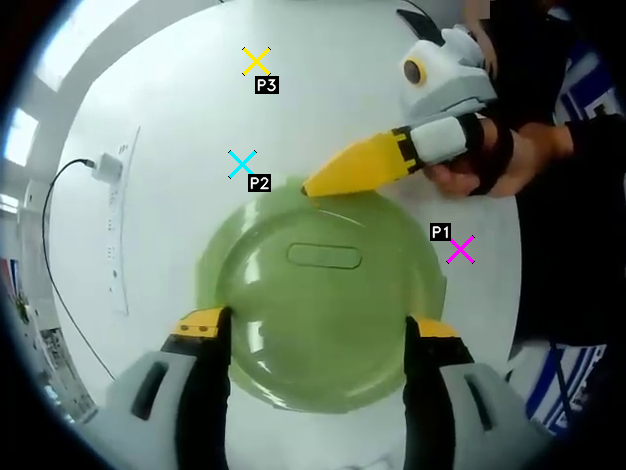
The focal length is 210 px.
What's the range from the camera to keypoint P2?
Roughly 19.9 centimetres

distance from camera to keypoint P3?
Roughly 21.8 centimetres

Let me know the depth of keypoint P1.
Roughly 19.1 centimetres

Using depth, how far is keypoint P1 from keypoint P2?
Roughly 25.3 centimetres

